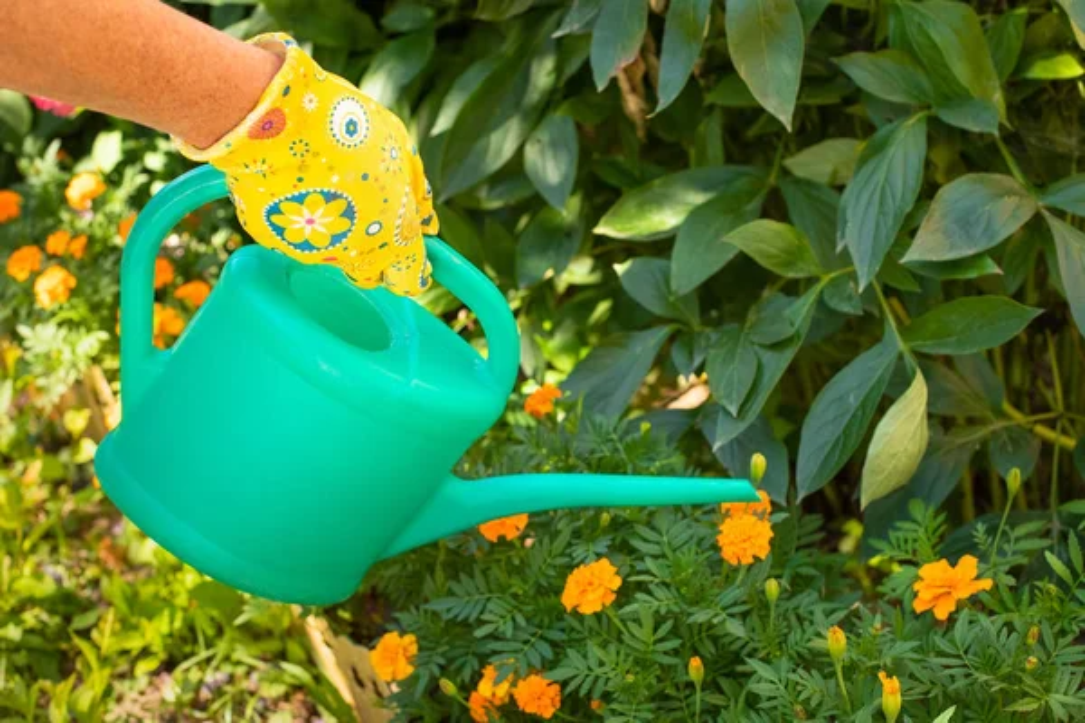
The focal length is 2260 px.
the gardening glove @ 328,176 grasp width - 91 millimetres
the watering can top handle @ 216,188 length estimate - 208 millimetres
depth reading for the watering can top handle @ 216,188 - 1202 millimetres
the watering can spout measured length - 204 millimetres
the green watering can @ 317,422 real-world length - 344 millimetres
